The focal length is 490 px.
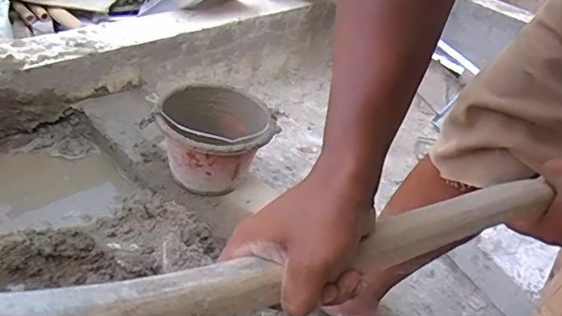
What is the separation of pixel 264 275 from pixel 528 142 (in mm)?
352

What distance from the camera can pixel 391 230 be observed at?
0.373 metres

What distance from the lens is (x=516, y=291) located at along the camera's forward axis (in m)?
1.024

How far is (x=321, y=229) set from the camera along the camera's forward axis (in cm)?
30.6

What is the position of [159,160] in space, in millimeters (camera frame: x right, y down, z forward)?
(-281, 7, 1104)

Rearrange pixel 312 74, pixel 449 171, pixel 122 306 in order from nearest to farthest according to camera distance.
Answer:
pixel 122 306 < pixel 449 171 < pixel 312 74

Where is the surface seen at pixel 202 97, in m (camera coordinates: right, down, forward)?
(-0.177, -0.135, 1.086)

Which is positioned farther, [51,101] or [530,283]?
[51,101]

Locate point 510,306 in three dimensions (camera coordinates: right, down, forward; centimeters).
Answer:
(46.8, 30.8, 104.9)

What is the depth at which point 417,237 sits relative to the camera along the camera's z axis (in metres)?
0.377

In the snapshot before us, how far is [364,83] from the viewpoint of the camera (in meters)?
0.346

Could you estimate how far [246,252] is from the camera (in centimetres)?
32.7

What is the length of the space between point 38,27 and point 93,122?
1.500 m

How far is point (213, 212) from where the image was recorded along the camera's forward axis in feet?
3.312

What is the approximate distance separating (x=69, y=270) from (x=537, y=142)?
70.0cm

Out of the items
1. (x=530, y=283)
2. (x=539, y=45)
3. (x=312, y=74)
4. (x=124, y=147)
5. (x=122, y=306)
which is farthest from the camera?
(x=312, y=74)

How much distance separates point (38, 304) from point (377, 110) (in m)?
0.244

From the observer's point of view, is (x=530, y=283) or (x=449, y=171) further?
(x=530, y=283)

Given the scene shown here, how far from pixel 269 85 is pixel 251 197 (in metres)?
0.766

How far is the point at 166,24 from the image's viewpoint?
139.1 cm

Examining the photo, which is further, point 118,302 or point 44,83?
point 44,83

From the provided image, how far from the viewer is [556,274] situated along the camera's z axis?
0.868m

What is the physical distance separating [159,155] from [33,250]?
0.401m
